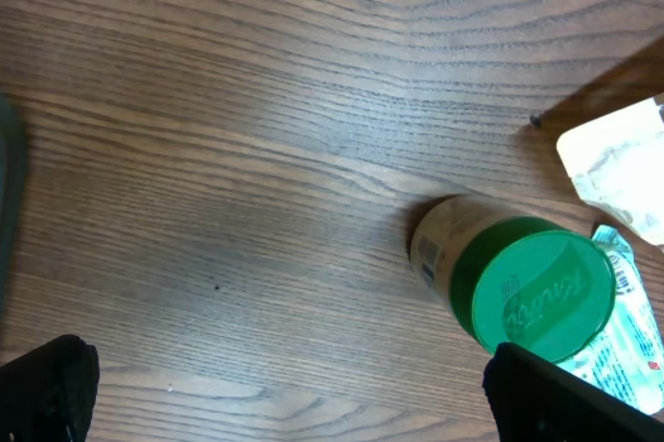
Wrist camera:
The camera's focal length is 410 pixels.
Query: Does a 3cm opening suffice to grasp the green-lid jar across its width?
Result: nope
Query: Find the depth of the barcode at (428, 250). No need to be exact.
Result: around 23cm
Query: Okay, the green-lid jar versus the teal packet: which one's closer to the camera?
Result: the green-lid jar
